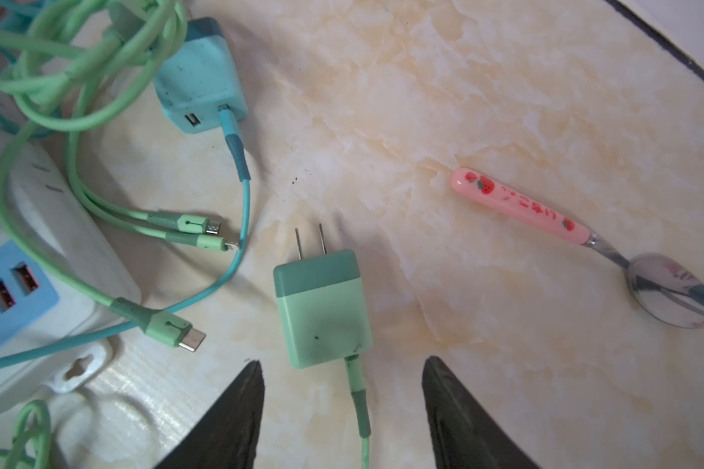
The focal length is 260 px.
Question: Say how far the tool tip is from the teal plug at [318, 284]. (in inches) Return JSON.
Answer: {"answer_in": 1.6}

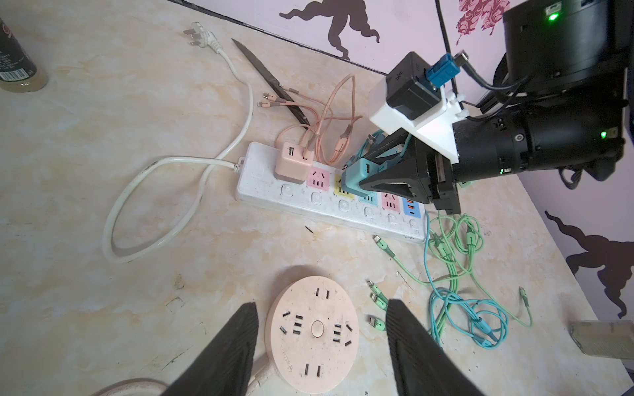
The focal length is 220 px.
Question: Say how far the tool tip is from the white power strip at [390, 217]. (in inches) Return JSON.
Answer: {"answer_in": 10.5}

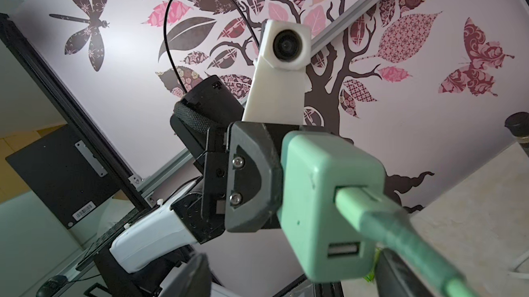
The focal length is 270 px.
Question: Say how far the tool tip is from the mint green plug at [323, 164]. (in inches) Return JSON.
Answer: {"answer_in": 1.5}

